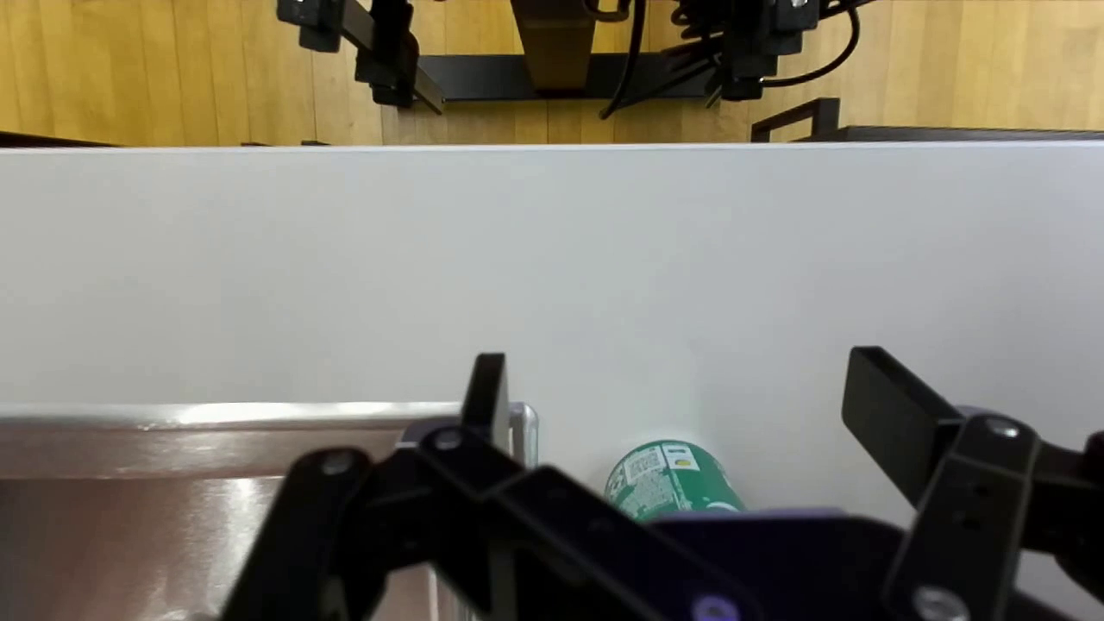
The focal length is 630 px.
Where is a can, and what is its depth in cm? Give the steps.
Pixel: (668, 477)
Edge pixels: (605, 485), (724, 473)
Size in the image = sqrt((724 - 605)^2 + (485 - 473)^2) = 120 px
Real size ≈ 5.0 cm
Distance = focal length * real size / size in the image = 630 * 5.0 / 120 = 26.2 cm
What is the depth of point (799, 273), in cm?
26.9
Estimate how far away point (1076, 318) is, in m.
0.27
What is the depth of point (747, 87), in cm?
34.7
